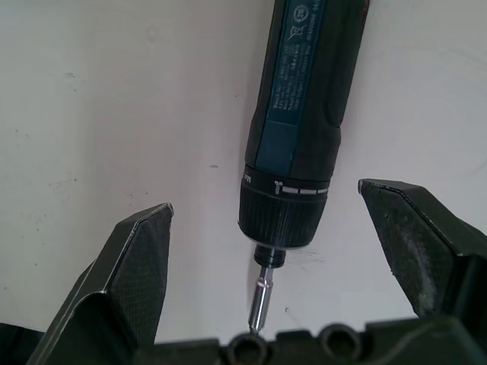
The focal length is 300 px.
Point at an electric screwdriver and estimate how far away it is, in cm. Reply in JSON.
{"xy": [315, 34], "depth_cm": 11.3}
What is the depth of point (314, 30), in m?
0.113
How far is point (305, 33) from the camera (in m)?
0.114
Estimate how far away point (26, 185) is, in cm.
19.1
